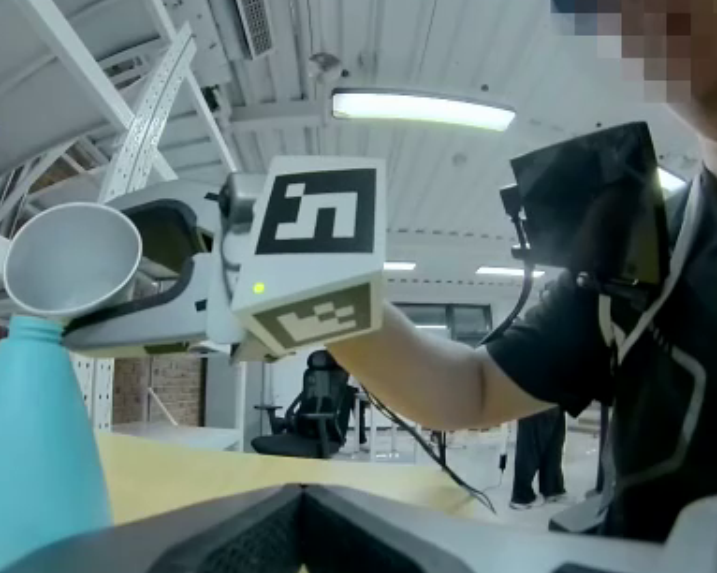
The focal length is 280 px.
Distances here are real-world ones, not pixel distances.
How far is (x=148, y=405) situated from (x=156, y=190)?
5.152 ft

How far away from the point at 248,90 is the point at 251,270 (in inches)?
93.07

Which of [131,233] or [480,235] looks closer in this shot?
[131,233]

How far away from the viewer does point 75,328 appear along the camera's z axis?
11.1 cm

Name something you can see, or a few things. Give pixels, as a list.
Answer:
- container (29, 439)

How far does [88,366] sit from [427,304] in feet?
16.078

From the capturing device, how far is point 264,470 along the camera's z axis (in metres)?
0.289

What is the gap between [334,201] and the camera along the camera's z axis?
0.135 m

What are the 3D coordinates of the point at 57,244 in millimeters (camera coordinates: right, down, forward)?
(-179, -37, 117)

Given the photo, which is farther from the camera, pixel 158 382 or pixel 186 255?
pixel 158 382

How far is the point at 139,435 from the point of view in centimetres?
81.8

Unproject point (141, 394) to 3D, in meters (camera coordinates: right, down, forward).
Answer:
(-1.178, 0.550, 1.178)

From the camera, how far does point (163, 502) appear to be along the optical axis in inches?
6.31

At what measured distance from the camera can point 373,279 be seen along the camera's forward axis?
0.120 metres

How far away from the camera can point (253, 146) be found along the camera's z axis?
2.374 metres

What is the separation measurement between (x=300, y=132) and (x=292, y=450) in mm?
2476

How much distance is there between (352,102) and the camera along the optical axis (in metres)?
1.649

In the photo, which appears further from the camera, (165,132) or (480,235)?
(480,235)
